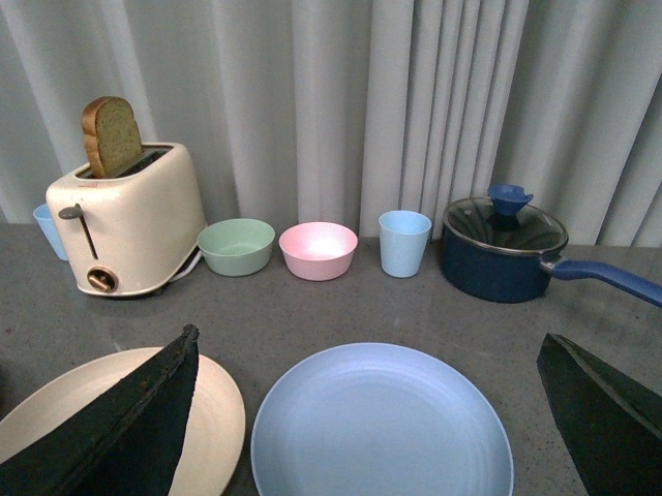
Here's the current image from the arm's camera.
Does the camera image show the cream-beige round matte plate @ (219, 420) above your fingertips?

no

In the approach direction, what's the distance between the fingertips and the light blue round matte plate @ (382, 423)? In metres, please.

about 0.186 meters

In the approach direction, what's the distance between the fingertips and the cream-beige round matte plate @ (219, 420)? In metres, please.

about 0.180 meters

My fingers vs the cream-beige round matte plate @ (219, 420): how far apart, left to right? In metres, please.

left 0.114 meters

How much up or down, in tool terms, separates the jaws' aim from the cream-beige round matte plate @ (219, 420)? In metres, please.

down 0.261 meters

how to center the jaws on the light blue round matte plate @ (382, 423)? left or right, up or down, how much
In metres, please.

right 0.041 meters, then down 0.273 meters

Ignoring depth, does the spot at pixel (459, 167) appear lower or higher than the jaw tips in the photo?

higher

